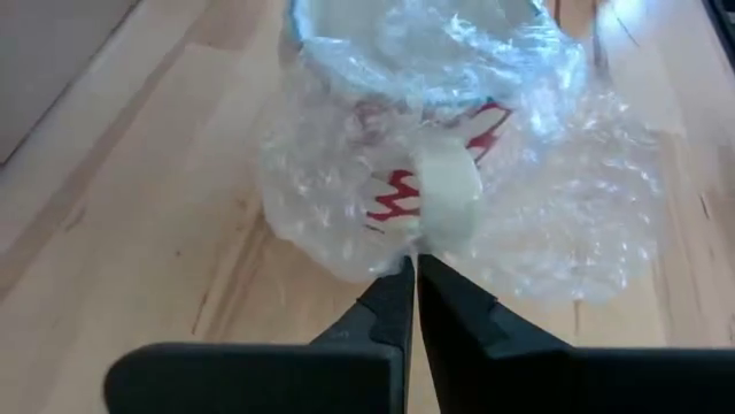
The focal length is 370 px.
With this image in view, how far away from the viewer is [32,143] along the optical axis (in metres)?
0.201

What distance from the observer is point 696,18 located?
339 millimetres

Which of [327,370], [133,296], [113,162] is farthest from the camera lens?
[113,162]

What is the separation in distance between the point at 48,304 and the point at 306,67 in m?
0.156

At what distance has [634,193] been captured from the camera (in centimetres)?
22.6

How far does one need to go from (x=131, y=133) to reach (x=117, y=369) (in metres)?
0.215

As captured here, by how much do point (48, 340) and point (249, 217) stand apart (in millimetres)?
96

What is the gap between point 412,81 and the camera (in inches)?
4.27

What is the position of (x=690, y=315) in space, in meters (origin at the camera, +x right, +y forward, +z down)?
(0.166, 0.190, 0.054)

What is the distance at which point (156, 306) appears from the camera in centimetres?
16.6

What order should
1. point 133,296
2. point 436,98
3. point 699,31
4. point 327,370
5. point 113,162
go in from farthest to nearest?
point 699,31
point 113,162
point 133,296
point 436,98
point 327,370

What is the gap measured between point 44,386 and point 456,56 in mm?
198

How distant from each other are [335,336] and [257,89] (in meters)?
0.213

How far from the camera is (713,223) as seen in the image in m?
0.222

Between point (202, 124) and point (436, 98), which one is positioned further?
point (202, 124)

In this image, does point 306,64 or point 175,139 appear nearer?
point 306,64

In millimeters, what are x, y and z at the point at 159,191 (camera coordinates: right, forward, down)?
(-112, 195, -10)

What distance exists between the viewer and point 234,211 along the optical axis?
0.194 m

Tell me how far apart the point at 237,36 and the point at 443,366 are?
26.9 cm

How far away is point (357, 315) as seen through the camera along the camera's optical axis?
71mm

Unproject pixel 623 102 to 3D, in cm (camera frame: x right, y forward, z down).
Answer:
(18.5, 27.0, -7.9)

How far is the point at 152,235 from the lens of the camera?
0.598 ft
